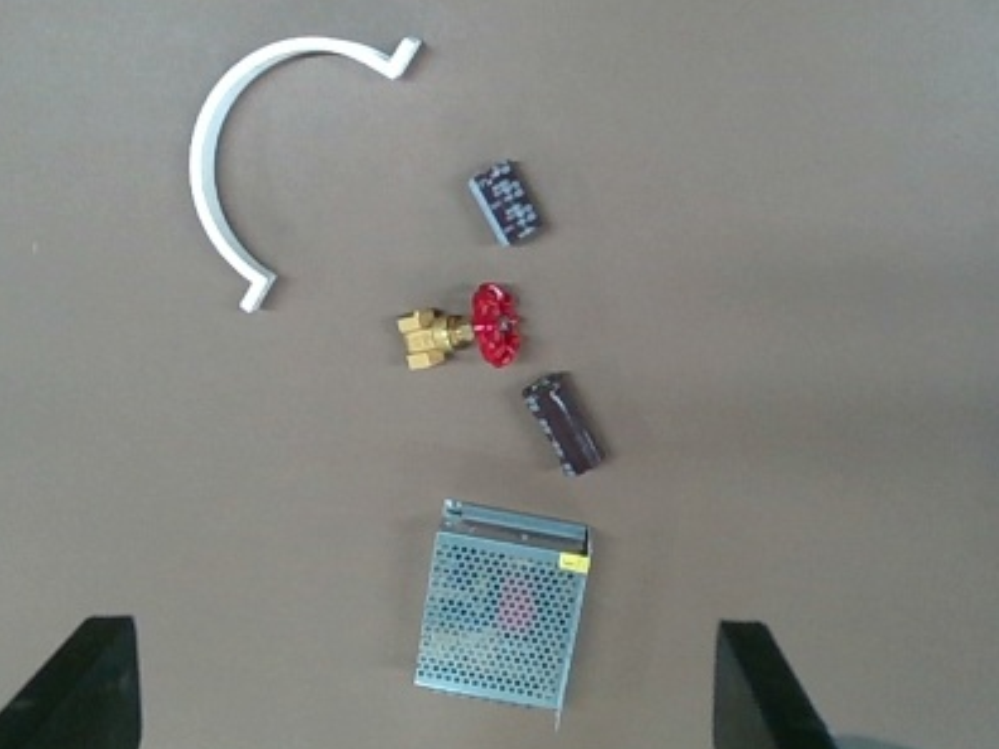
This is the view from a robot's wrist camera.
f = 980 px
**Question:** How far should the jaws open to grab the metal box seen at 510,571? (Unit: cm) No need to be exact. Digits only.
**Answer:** 10

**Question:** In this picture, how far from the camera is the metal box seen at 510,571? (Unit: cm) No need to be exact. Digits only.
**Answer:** 62

